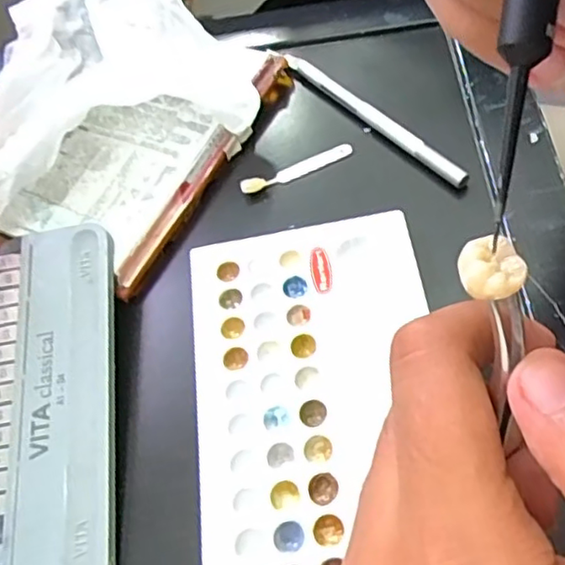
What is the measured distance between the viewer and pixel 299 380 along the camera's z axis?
0.237 meters

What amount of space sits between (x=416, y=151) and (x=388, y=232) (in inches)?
2.00

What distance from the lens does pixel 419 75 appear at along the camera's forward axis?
329 mm

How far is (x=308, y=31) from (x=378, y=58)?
0.044 m

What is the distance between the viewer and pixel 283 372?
9.41 inches

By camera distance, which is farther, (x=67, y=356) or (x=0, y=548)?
(x=67, y=356)

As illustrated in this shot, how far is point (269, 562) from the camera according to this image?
20.5 cm

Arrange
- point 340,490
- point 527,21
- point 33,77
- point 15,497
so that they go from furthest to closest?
point 33,77 → point 15,497 → point 340,490 → point 527,21

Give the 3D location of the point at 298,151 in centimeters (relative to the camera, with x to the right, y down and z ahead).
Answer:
(0.8, -6.4, 31.0)

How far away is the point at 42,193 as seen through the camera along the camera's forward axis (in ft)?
0.995

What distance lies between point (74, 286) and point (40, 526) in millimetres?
94

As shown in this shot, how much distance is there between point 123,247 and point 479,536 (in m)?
0.215

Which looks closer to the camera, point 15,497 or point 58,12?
point 15,497

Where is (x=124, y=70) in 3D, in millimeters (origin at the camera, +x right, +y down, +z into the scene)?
(-80, -109, 334)

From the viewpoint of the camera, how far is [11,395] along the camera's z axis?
0.835 ft

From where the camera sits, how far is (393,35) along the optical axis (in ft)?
1.127

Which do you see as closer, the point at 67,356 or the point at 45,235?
the point at 67,356

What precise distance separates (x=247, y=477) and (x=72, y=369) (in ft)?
0.272

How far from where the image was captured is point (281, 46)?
34.9 cm

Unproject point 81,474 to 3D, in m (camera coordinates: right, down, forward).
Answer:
(-0.072, 0.069, 0.234)

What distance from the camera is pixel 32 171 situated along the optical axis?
0.928ft

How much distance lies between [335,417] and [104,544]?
0.090 meters

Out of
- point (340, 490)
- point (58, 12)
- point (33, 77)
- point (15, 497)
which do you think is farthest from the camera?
point (58, 12)
